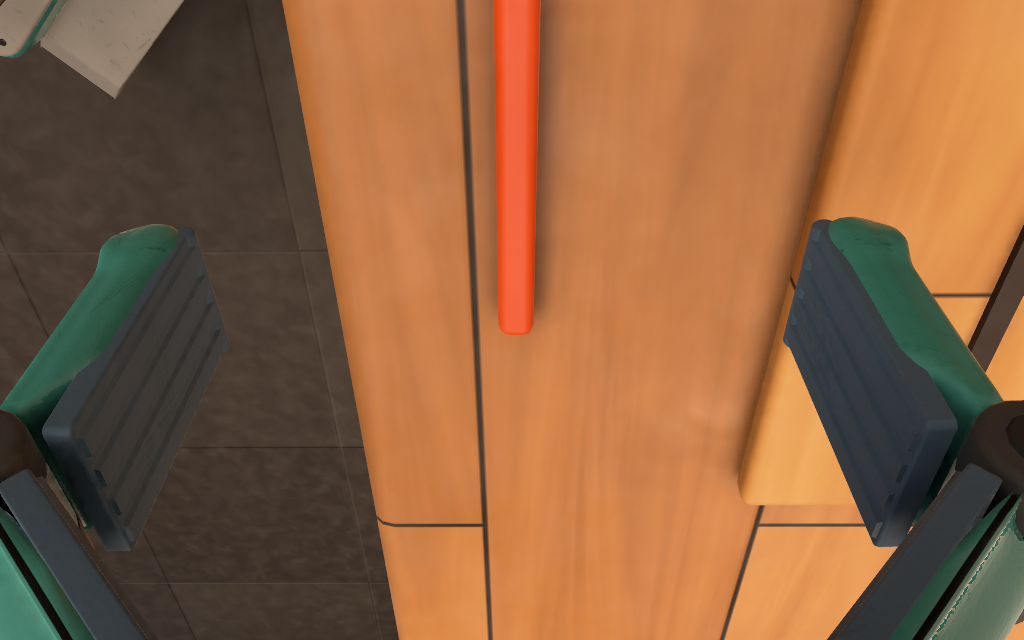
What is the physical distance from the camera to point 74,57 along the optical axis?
1.03 m

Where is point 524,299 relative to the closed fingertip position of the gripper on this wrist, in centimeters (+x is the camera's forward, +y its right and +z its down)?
(13.2, 0.5, 0.0)

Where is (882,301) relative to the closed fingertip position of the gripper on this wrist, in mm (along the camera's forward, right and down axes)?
(-26, 51, 4)

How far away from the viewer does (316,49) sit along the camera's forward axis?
227 mm

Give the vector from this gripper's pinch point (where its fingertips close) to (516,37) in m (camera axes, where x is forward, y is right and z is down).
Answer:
(0.076, 0.003, -0.067)

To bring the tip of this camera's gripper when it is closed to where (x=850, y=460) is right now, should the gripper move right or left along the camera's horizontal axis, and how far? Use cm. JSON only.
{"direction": "right", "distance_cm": 4.9}

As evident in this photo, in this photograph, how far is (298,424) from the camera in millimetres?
1677

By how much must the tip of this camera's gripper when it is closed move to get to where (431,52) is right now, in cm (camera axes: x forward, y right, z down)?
(9.1, -2.1, -6.8)

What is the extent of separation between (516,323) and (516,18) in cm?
10.1

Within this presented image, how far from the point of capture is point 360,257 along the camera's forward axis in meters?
0.27

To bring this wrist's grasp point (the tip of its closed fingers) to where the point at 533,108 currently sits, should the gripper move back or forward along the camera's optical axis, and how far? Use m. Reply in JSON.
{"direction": "forward", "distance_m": 0.090}

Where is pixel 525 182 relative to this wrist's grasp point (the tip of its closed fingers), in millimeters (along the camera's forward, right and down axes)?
(104, 5, -34)

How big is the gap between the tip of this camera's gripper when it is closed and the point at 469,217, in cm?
12.9

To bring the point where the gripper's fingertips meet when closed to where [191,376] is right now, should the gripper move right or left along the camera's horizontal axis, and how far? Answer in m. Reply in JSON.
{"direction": "left", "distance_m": 0.049}

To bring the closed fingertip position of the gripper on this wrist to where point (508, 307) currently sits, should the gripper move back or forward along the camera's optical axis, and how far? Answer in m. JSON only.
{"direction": "forward", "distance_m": 0.134}

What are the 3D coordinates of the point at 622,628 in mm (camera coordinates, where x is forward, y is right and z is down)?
(419, 56, 157)

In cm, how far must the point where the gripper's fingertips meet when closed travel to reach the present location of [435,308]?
15.2

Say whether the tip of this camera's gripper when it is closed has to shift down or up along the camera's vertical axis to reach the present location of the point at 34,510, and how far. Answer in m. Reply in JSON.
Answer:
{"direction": "down", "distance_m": 0.026}
